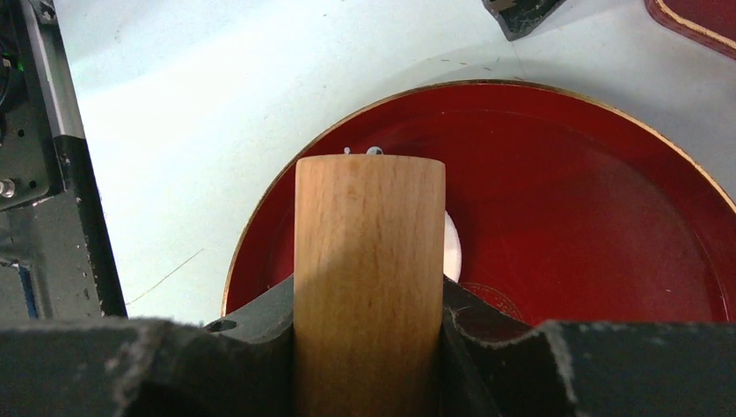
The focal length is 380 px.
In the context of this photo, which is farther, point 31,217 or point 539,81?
point 31,217

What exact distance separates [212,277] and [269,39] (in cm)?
17.0

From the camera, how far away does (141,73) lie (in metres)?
0.278

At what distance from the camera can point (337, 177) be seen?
76mm

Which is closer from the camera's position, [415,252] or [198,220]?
[415,252]

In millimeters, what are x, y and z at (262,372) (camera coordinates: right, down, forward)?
(-15, 24, 55)

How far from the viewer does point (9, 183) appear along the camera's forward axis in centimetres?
28.2

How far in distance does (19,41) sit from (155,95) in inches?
4.61

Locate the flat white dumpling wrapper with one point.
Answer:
(451, 249)

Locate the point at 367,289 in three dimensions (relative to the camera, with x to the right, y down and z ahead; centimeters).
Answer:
(0.0, 1.6, 7.4)

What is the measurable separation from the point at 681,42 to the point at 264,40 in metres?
0.255

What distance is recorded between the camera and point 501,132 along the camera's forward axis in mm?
227

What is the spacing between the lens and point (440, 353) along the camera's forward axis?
0.267 ft

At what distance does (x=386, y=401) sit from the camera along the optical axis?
0.244 ft

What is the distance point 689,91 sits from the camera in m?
0.211

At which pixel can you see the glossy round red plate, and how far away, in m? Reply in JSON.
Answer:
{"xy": [592, 201], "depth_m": 0.217}

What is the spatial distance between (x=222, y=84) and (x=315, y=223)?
228mm

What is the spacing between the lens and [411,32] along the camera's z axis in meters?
0.241

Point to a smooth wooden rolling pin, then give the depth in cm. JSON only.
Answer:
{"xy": [369, 227], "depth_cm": 7.4}

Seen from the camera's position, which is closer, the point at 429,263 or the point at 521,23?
the point at 429,263
